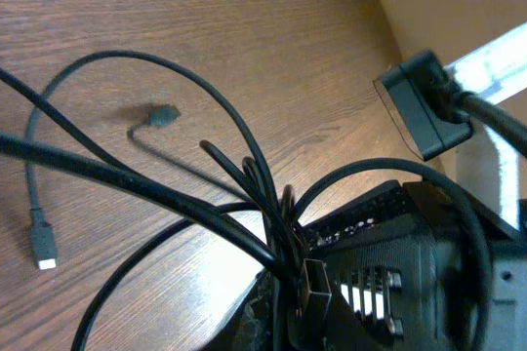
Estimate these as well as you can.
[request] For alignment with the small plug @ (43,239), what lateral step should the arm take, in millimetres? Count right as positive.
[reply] -172
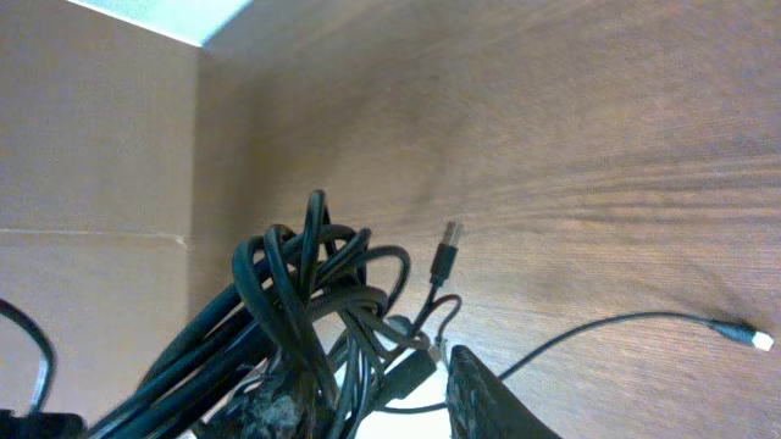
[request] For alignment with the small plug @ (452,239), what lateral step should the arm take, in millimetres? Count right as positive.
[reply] 59
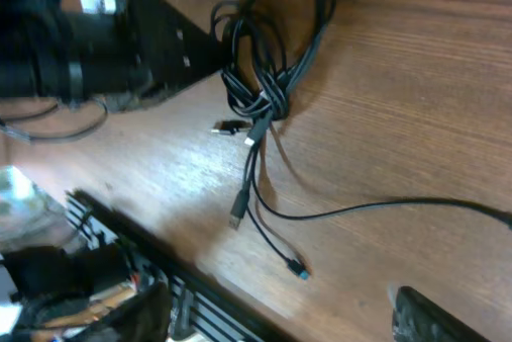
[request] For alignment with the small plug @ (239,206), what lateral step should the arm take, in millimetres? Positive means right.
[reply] -49
